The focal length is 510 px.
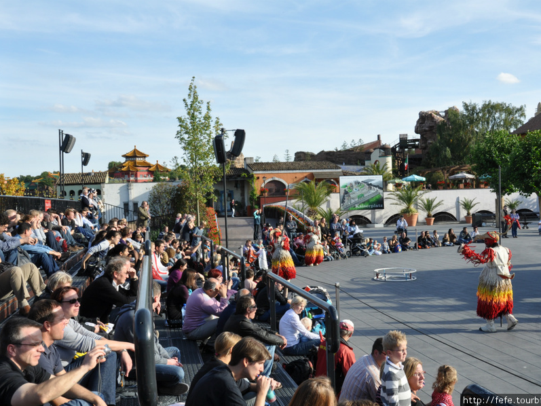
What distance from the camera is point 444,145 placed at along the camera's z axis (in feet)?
193

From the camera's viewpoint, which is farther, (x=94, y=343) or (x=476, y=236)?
(x=476, y=236)

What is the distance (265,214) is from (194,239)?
23628 mm

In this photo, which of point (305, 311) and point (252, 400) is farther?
point (305, 311)

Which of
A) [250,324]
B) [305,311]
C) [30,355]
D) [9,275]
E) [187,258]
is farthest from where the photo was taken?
[187,258]

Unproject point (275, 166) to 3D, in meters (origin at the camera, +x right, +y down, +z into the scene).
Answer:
(0.50, -3.36, 47.32)

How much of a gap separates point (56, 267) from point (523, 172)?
31927mm

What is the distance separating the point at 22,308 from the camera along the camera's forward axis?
4.82m

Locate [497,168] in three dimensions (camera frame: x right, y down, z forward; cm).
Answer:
(1603, -247, 3632)

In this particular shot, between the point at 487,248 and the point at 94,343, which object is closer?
the point at 94,343

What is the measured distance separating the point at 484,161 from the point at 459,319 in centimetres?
2994

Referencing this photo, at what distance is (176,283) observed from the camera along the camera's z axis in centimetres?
777

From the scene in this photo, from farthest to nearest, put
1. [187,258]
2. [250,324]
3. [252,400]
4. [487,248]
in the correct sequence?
[187,258] > [487,248] > [250,324] > [252,400]

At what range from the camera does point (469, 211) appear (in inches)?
1587

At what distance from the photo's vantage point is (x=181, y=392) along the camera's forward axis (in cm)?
451

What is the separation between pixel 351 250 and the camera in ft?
75.2

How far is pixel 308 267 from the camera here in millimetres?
19578

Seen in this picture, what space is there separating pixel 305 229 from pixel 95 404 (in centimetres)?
2338

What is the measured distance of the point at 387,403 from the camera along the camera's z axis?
4029 mm

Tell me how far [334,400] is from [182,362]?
3225 mm

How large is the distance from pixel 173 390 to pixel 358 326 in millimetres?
6286

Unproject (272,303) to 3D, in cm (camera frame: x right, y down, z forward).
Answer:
(2, 120, 610)

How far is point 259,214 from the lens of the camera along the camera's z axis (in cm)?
2876
